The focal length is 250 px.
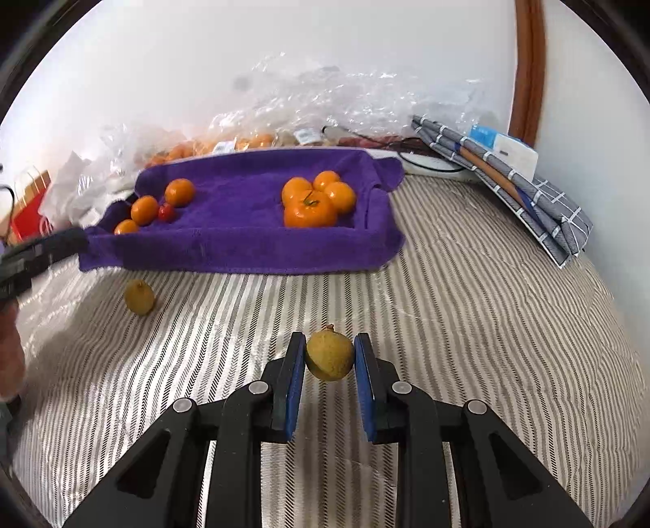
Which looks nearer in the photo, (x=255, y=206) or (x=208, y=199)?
(x=255, y=206)

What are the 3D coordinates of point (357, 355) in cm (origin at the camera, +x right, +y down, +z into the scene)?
(1.2, 3.3, 10.2)

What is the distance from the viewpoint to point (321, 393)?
0.13 m

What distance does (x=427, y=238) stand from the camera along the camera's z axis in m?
0.23

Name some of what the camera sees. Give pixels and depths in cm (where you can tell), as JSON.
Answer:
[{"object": "folded grey checked cloth", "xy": [528, 195], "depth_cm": 21.3}, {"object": "red paper bag", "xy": [29, 203]}, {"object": "purple towel", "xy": [244, 248], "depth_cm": 18.0}, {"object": "red cherry tomato", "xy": [165, 212], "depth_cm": 24.1}, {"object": "small yellow-brown round fruit", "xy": [329, 358], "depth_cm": 10.2}]

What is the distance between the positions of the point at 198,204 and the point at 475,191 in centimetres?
39.1

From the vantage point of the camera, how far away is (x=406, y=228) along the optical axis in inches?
9.33

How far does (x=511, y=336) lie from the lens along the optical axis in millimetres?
147

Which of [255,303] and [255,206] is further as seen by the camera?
[255,206]

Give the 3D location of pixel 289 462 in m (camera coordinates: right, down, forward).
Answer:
(-0.020, 0.092, 0.098)

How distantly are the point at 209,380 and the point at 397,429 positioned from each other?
0.376 ft

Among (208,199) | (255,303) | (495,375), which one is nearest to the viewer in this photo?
(495,375)

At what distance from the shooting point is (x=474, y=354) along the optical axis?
14.0 centimetres

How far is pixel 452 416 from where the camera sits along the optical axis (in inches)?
2.54

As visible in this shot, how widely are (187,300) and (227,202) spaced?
146mm

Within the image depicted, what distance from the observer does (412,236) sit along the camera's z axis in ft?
0.75

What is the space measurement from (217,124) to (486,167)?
485mm

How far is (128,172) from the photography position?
0.31 metres
